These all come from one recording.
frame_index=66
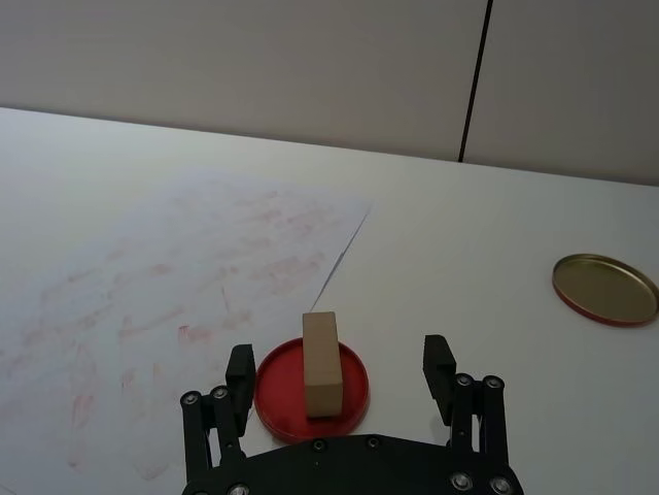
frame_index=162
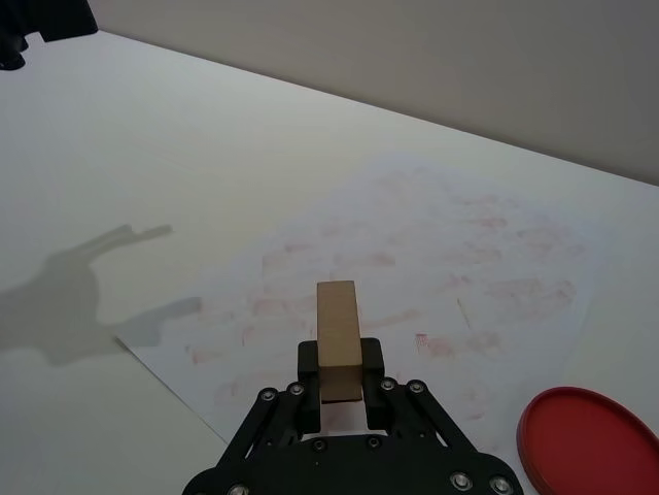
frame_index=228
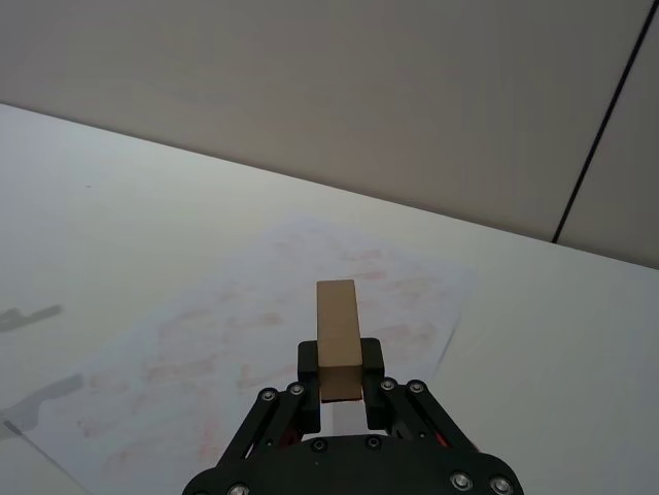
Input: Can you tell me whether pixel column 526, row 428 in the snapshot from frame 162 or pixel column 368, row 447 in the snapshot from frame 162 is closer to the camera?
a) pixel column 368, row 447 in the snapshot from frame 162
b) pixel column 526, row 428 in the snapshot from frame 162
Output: a) pixel column 368, row 447 in the snapshot from frame 162
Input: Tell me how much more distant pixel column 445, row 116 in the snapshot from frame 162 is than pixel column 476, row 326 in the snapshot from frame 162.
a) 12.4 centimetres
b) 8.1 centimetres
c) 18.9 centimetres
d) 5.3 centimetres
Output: c) 18.9 centimetres
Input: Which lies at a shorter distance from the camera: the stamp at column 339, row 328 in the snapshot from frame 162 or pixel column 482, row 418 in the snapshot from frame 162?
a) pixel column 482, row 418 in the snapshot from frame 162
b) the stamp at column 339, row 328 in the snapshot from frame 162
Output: b) the stamp at column 339, row 328 in the snapshot from frame 162
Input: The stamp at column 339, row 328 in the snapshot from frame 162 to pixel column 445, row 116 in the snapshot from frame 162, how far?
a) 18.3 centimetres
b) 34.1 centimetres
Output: b) 34.1 centimetres
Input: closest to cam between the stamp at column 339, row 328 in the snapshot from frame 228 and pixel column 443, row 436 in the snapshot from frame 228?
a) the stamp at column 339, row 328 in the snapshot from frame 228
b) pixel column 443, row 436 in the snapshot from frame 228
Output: b) pixel column 443, row 436 in the snapshot from frame 228
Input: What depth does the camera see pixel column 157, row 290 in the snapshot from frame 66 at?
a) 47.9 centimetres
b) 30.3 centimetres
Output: b) 30.3 centimetres
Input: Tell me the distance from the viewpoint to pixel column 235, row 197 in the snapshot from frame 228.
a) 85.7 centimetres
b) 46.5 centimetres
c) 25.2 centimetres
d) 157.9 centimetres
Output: b) 46.5 centimetres
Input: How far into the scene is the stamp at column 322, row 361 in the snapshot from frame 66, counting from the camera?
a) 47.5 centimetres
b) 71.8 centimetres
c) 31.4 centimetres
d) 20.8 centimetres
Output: d) 20.8 centimetres
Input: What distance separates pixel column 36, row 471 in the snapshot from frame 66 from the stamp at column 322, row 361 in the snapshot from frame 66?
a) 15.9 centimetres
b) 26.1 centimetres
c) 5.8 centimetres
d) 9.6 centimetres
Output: a) 15.9 centimetres
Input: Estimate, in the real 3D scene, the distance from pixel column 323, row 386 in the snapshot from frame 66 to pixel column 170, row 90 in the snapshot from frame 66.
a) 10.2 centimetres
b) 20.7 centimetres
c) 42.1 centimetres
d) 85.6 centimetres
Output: c) 42.1 centimetres
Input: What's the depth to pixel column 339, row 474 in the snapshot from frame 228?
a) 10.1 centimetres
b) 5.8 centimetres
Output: a) 10.1 centimetres
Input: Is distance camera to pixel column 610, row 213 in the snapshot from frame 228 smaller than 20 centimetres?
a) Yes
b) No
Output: b) No
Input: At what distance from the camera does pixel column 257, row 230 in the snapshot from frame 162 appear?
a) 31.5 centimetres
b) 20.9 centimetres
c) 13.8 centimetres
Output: a) 31.5 centimetres
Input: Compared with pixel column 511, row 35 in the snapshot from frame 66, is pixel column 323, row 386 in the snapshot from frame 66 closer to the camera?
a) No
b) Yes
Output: b) Yes
